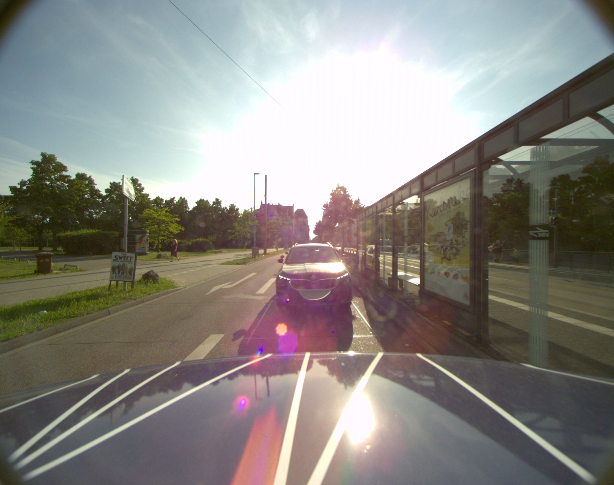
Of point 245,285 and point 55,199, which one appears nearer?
point 245,285

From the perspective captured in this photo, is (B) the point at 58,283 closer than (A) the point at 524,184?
No

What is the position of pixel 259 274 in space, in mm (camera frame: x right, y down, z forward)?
(-2679, 1608, 11794)

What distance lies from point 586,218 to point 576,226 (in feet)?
19.5

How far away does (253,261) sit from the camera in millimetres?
18763

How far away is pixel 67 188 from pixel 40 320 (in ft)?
139

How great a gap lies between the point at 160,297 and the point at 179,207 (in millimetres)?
49972

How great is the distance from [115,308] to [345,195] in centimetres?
1490

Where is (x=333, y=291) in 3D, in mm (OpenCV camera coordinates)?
(518, 955, 4403)

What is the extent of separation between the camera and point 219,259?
796 inches

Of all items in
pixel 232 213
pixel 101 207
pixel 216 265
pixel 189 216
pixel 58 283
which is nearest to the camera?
pixel 58 283

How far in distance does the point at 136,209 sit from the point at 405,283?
4847 cm

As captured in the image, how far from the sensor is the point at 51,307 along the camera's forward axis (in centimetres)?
527

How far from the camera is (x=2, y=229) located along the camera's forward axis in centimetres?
1692

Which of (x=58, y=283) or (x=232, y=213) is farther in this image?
(x=232, y=213)

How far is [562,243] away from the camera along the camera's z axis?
20604mm

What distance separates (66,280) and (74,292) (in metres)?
3.03

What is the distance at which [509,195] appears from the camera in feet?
13.8

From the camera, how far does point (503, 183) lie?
12.9ft

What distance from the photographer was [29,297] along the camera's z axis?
6.24 m

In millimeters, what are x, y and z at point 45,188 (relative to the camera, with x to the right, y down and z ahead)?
(-38070, -8134, 31222)

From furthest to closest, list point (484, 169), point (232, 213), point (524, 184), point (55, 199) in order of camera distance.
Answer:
point (232, 213) > point (55, 199) > point (524, 184) > point (484, 169)

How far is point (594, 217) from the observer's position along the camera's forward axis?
1834cm
